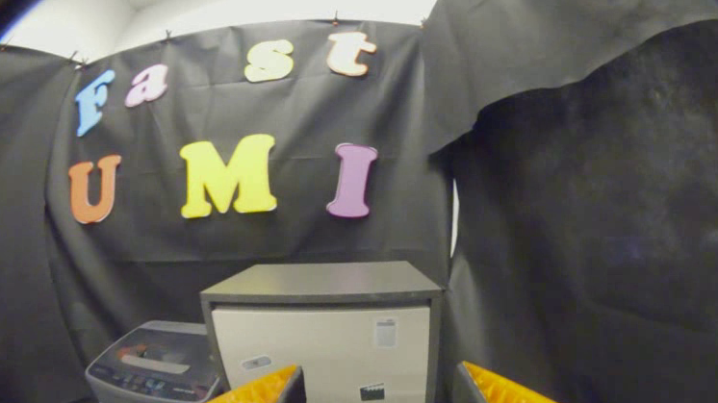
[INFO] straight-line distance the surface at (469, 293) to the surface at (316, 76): 1085 mm
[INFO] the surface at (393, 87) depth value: 1154 mm
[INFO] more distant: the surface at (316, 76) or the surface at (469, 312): the surface at (316, 76)
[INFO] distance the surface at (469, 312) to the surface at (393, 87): 998 mm
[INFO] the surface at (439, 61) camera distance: 946 mm
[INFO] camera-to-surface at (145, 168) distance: 1016 mm
